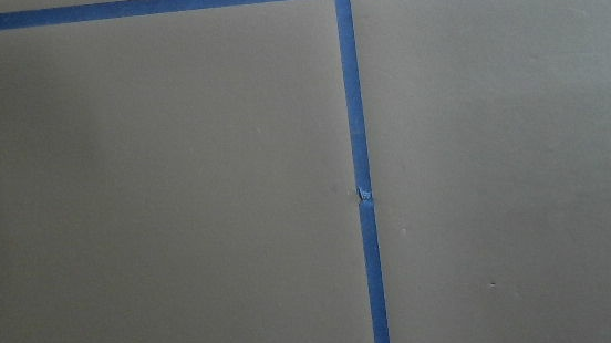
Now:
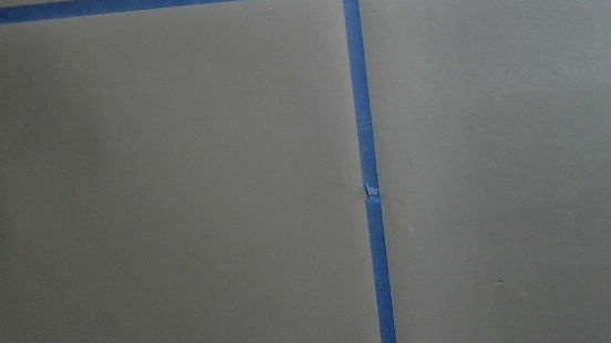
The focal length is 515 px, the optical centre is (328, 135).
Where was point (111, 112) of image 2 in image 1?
[105, 117]
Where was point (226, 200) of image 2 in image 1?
[220, 204]
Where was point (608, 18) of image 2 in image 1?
[598, 21]
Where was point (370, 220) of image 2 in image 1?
[363, 223]
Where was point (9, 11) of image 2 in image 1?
[4, 17]
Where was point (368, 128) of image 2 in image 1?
[360, 132]
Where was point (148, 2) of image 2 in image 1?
[142, 8]
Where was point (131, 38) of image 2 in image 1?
[125, 43]
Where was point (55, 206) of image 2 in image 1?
[51, 210]
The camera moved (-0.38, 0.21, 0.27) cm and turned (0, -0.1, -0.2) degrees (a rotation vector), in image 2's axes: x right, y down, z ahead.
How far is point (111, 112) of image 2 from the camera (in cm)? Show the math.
Same point in image 1: (105, 117)
Lens distortion: small
With the camera's turn undone = (105, 117) rotated by (0, 0.1, 0.2) degrees = (106, 116)
Disparity in x = 106 - 111 = -5 px, too small to triangulate
Depth ≈ 31.1 cm
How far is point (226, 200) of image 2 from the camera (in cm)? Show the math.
Same point in image 1: (220, 204)
Lens distortion: small
With the camera's turn undone = (220, 204) rotated by (0, 0.1, 0.2) degrees = (221, 204)
Disparity in x = 221 - 226 = -5 px, too small to triangulate
Depth ≈ 31.9 cm
